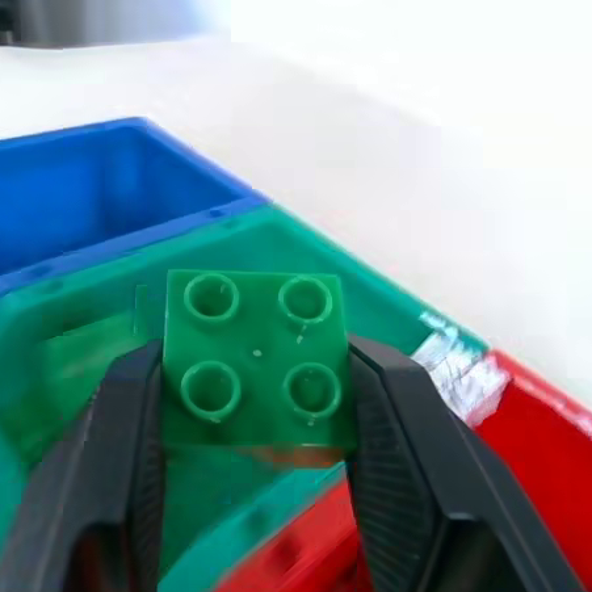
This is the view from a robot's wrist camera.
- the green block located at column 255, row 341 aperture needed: 3.0 cm
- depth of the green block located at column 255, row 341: 8.8 cm
